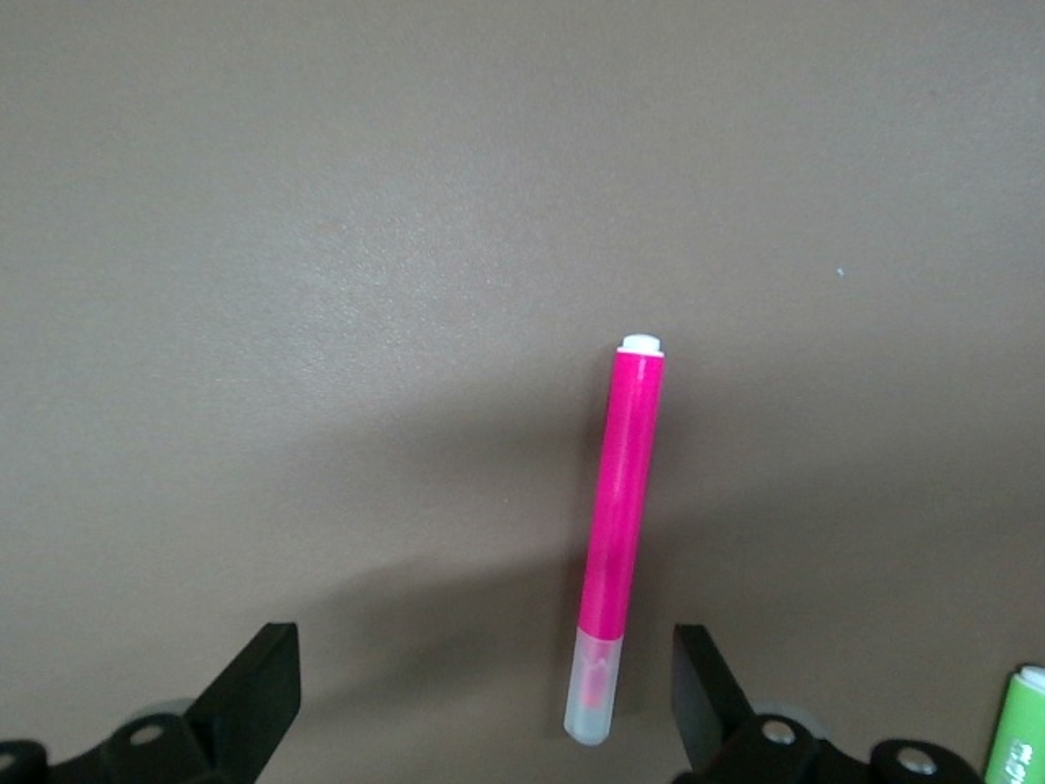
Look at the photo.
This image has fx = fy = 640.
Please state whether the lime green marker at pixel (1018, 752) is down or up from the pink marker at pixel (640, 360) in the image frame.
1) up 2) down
2
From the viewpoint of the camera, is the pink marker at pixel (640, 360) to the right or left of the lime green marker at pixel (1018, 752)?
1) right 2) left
2
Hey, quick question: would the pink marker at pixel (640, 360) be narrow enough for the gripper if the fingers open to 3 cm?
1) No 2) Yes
2
